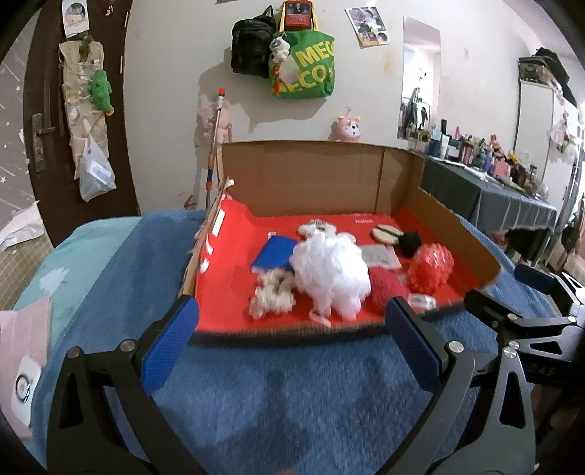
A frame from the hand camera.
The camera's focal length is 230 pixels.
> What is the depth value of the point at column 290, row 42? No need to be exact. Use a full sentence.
Along the camera's viewing axis, the point at column 290, row 42 is 78 centimetres out.
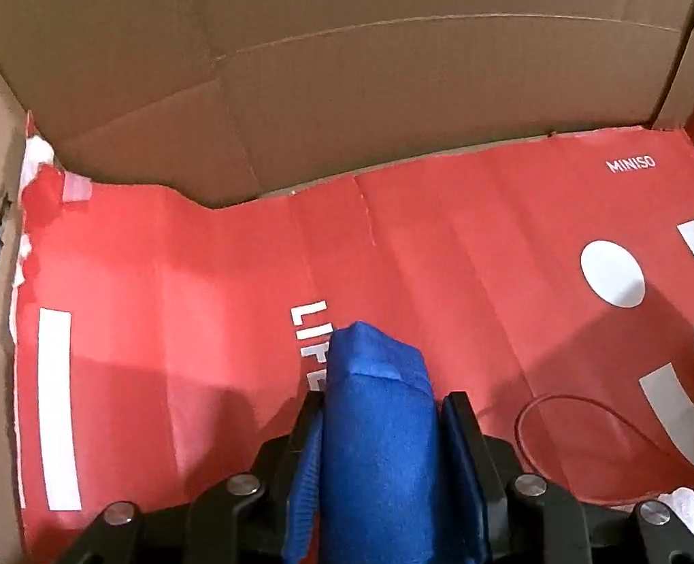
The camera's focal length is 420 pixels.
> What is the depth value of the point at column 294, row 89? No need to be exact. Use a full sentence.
Along the camera's viewing axis, the point at column 294, row 89 is 13 centimetres out.
